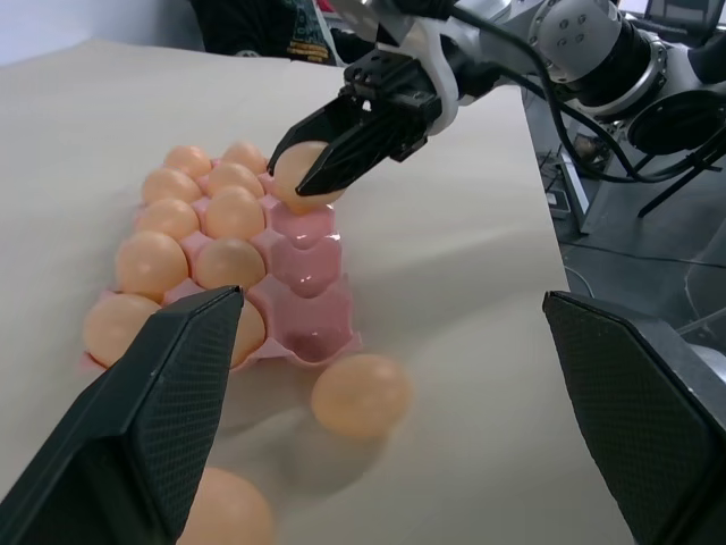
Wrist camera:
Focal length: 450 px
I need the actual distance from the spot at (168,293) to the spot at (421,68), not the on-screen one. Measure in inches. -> around 7.3 inches
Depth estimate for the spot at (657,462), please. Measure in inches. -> around 2.5 inches
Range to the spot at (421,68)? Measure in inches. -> around 9.6 inches
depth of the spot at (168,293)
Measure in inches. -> around 9.8 inches
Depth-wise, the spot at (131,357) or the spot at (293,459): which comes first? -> the spot at (131,357)
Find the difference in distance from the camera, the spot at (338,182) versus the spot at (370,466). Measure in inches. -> around 1.7 inches
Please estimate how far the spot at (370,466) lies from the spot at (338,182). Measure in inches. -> around 5.9 inches
